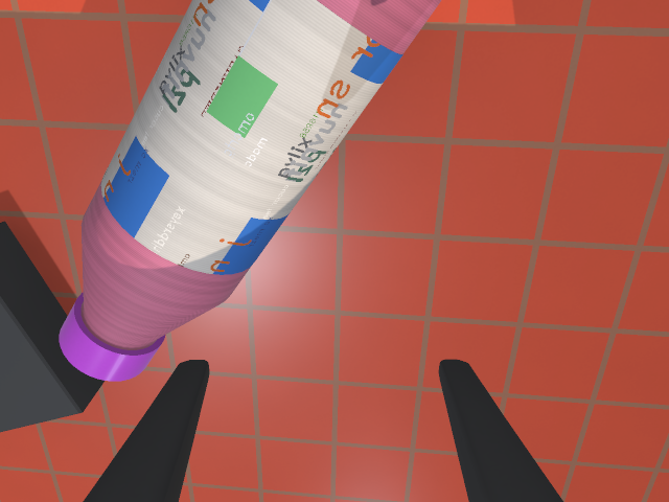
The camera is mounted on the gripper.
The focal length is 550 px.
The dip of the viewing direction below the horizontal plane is 63°.
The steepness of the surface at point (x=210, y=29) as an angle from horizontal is 36°.
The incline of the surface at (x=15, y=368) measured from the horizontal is 0°.
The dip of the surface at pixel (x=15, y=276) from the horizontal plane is 90°.
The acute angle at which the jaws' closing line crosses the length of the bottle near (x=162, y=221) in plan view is 56°.
